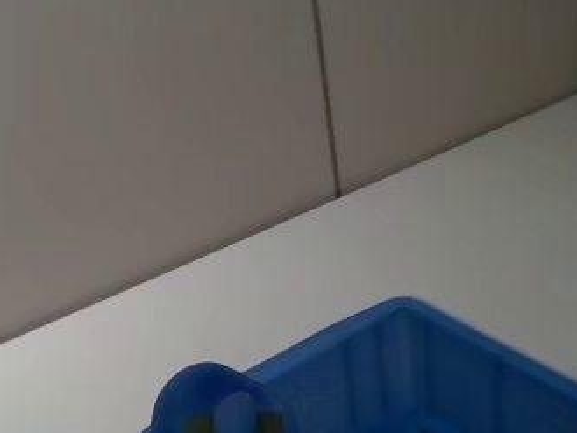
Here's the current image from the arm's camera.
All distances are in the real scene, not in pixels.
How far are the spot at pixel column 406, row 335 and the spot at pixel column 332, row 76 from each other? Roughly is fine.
around 329 mm
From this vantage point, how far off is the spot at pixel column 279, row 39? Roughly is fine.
around 606 mm
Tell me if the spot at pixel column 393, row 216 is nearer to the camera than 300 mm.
nope
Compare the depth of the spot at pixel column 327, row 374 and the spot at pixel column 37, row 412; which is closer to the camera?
the spot at pixel column 327, row 374
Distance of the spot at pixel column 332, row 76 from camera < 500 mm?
nope
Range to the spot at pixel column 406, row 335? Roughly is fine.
around 390 mm
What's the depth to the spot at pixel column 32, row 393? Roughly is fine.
around 452 mm
